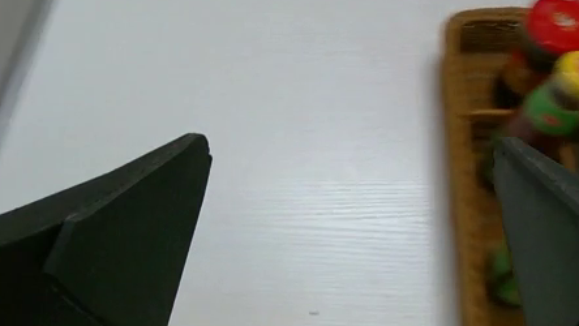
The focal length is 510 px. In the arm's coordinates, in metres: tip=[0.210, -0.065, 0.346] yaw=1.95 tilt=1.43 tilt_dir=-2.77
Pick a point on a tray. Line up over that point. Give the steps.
Tray: pixel (483, 35)
Spot straight below the gripper: (329, 313)
Offset right in the picture ≈ 0.154 m
Offset up in the picture ≈ 0.278 m
Picture right, in the arm's axes = (cos(yaw), sin(yaw)) = (cos(1.95), sin(1.95)) = (-0.370, 0.929)
Picture up, in the arm's axes = (-sin(yaw), cos(yaw)) = (-0.929, -0.370)
Move = offset right × picture right + offset up × picture up = 0.154 × (-0.370, 0.929) + 0.278 × (-0.929, -0.370) = (-0.315, 0.040) m
New position = tip + move = (0.210, -0.065) + (-0.315, 0.040) = (-0.105, -0.025) m
Distance to move = √((-0.315)² + 0.040²) = 0.318 m
Lined up already (within 0.02 m)? 0.318 ≥ 0.02, so no
